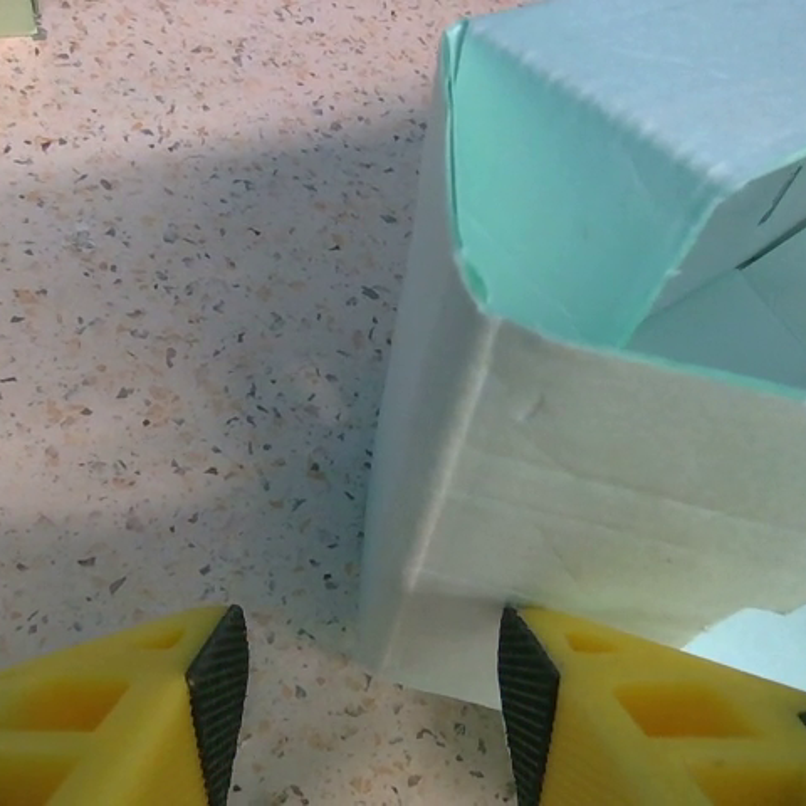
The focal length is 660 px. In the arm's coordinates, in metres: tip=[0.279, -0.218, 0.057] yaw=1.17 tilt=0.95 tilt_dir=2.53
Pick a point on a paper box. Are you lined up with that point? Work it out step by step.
Paper box: at (660, 200)
Going straight down, the gripper lands at: (311, 663)
Offset right in the image ≈ 0.014 m
Offset up in the image ≈ 0.038 m
Image right, in the arm's axes = (cos(yaw), sin(yaw)) = (cos(1.17), sin(1.17)) = (0.390, 0.921)
Image up, in the arm's axes = (-sin(yaw), cos(yaw)) = (-0.921, 0.390)
Move = offset right × image right + offset up × image up = 0.014 × (0.390, 0.921) + 0.038 × (-0.921, 0.390) = (-0.030, 0.028) m
New position = tip + move = (0.279, -0.218) + (-0.030, 0.028) = (0.249, -0.190) m
Length of the move = √((-0.030)² + 0.028²) = 0.041 m
Lined up (within 0.02 m)? 0.041 ≥ 0.02, so no
